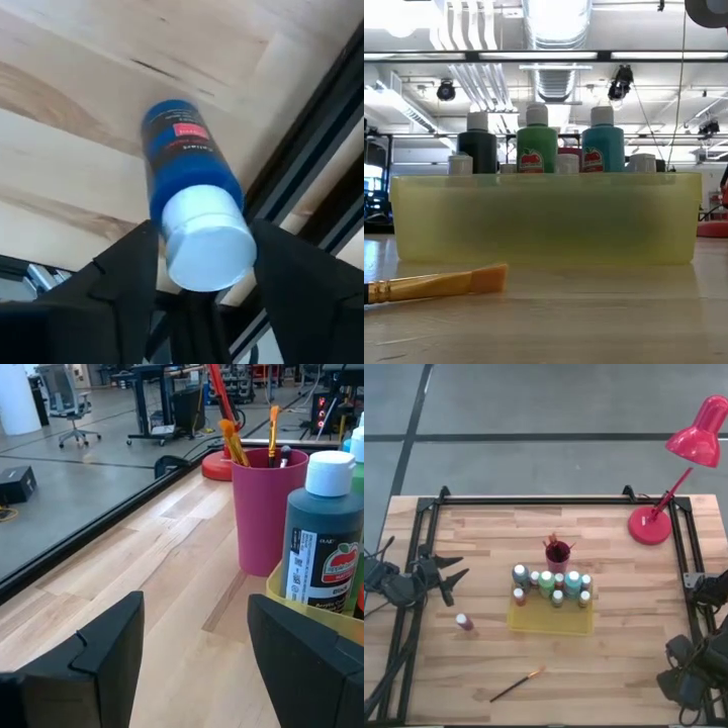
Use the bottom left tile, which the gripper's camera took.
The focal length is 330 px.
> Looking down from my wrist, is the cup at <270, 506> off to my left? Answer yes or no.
No.
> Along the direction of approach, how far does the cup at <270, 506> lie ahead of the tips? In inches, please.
Approx. 8.7 in.
